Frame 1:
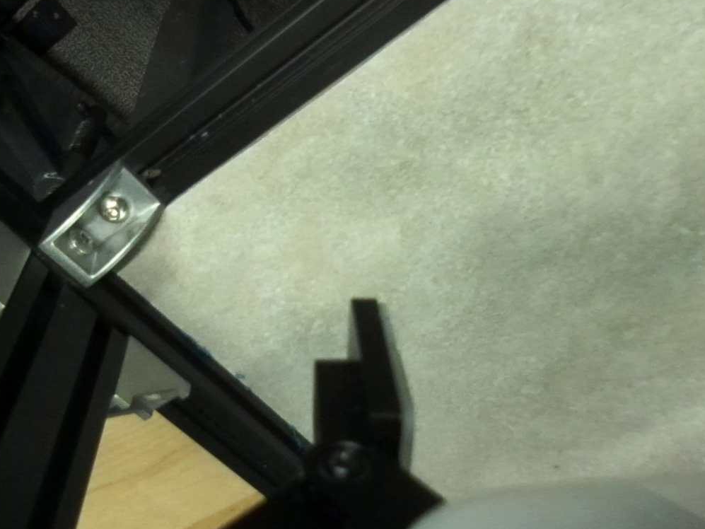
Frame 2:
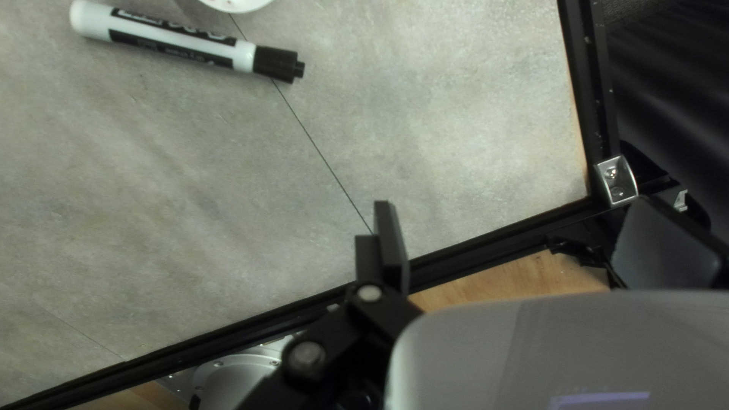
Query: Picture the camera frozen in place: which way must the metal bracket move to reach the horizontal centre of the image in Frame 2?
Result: Left.
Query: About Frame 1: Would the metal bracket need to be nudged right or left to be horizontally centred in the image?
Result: Right.
